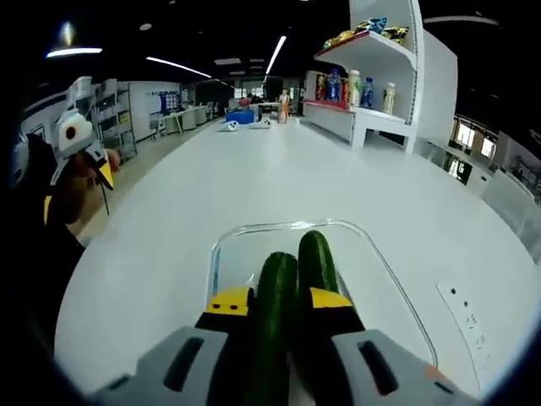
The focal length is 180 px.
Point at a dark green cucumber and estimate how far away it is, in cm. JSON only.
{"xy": [316, 264], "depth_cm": 12.6}
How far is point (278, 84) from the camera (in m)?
6.04
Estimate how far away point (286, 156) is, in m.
0.51
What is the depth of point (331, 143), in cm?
69.1
